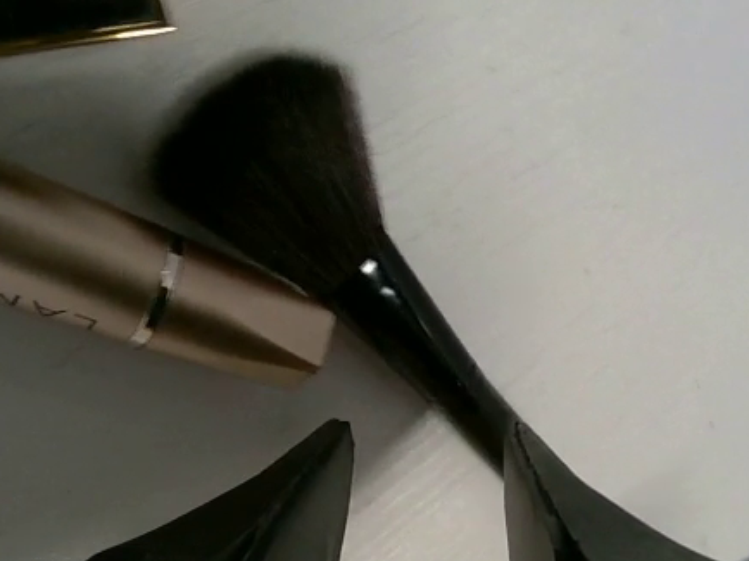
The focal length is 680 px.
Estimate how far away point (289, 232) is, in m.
0.122
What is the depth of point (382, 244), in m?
0.134
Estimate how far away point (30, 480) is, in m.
0.127
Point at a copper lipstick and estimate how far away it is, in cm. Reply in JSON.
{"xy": [111, 275], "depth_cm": 10.6}
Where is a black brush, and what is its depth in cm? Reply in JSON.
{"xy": [354, 256], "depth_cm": 13.0}
